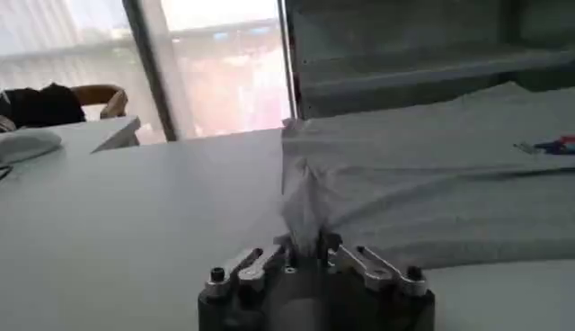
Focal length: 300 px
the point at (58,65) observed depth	1.50 meters
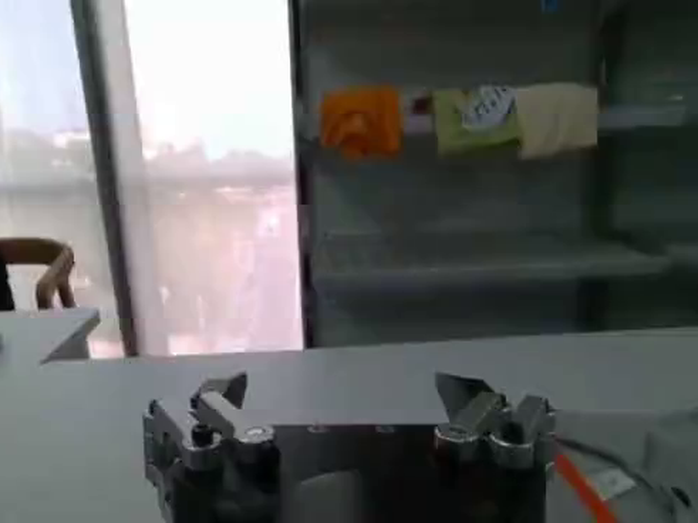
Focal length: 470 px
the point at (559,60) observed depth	1.47 meters
